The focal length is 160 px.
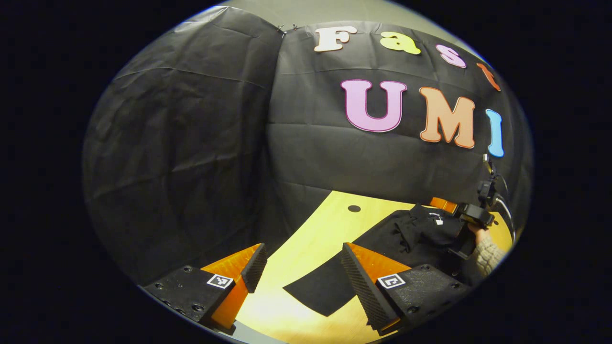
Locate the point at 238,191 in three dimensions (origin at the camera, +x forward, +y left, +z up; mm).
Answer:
(639, 310, -91)

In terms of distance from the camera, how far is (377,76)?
52.3 centimetres

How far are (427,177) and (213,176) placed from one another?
93.8 cm

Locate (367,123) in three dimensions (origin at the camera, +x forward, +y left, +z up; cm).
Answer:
(63.8, -29.1, 26.7)

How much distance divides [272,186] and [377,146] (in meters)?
0.635

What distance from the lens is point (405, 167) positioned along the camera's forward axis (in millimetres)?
602

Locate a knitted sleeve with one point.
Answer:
(485,253)

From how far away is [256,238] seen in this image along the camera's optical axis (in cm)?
76.9

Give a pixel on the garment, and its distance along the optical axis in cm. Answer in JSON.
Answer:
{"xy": [411, 229], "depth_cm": 35.5}

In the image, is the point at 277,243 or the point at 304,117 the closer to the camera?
the point at 304,117

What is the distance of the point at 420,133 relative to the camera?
0.513 m

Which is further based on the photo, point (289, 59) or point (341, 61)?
point (289, 59)

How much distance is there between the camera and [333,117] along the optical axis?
0.700 metres

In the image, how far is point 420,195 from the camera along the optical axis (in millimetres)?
591

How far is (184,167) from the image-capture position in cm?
38.7

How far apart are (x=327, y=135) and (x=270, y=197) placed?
1.712ft

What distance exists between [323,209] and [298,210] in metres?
0.404

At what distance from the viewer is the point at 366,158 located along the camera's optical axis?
683mm

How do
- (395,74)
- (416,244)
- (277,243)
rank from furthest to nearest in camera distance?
1. (277,243)
2. (395,74)
3. (416,244)
